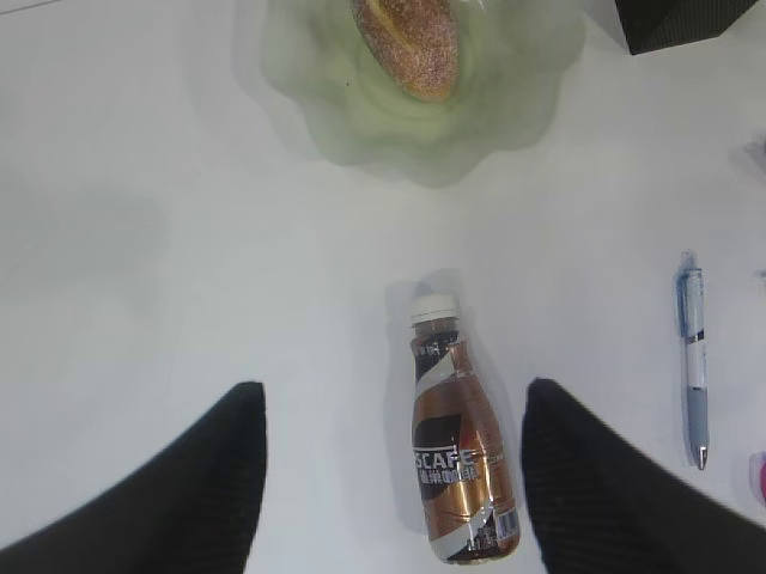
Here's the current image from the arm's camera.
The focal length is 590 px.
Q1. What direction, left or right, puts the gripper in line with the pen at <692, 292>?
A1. Right.

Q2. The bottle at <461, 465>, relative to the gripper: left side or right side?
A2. Right.

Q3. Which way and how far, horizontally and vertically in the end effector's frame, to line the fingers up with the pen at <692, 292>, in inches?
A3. 8.4 inches right; 3.7 inches down.

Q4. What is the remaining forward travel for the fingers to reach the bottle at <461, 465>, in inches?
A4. Approx. 7.5 inches.

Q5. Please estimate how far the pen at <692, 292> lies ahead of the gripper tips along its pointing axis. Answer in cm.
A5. Approx. 28.5 centimetres.

